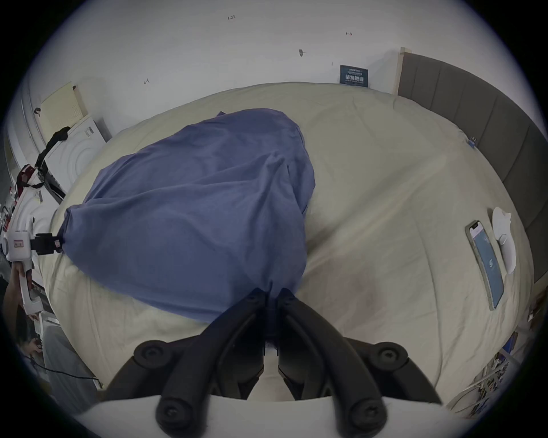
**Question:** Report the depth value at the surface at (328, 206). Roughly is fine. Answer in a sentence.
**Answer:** It's 6 inches away.

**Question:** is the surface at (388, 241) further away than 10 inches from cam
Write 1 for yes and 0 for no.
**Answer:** 0

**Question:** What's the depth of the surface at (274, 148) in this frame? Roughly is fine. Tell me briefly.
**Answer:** Roughly 9 inches from the viewpoint.

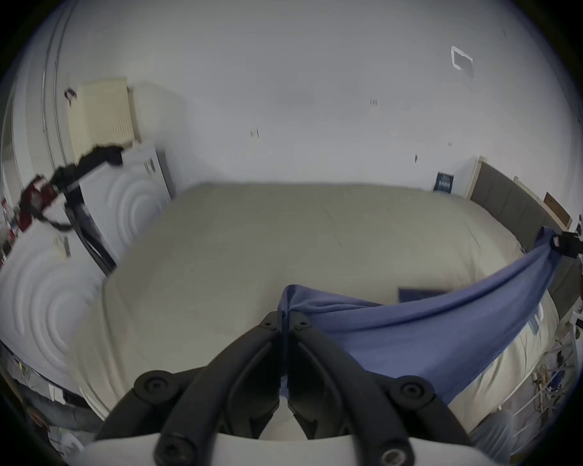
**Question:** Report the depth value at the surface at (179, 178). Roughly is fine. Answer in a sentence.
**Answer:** It's 41 inches away.

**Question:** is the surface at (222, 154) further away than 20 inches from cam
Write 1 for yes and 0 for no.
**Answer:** 1

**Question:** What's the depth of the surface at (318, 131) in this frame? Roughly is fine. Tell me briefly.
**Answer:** Roughly 34 inches from the viewpoint.

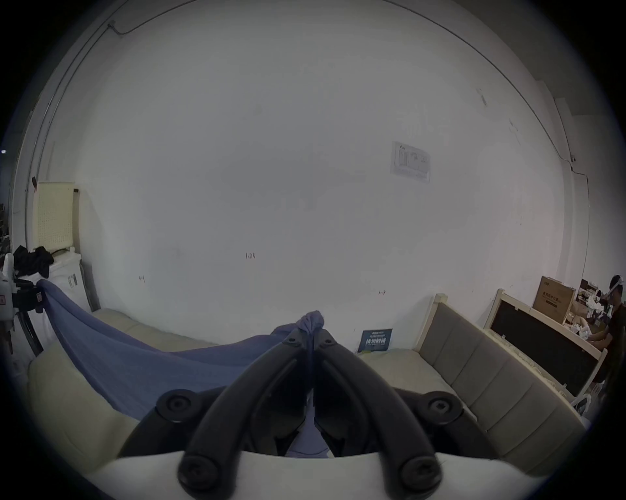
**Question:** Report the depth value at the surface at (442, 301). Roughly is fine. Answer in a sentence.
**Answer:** It's 31 inches away.

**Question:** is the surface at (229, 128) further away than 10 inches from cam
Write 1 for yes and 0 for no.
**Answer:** 1

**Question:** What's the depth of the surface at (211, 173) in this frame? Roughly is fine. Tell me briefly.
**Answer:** Roughly 26 inches from the viewpoint.

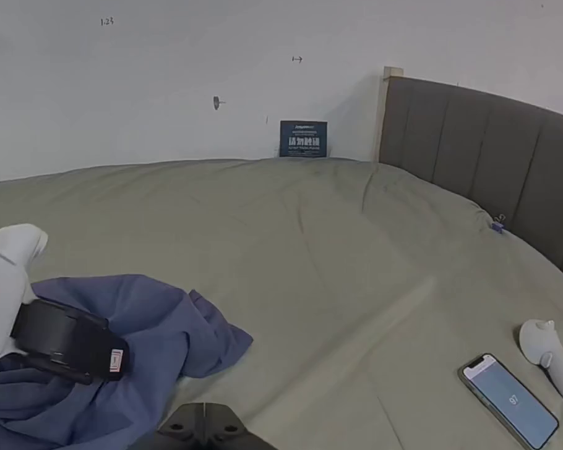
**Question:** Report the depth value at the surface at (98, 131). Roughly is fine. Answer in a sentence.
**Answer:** It's 39 inches away.

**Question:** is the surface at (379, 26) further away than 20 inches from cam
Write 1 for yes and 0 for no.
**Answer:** 1

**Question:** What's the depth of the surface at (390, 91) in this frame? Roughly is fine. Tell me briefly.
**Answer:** Roughly 44 inches from the viewpoint.

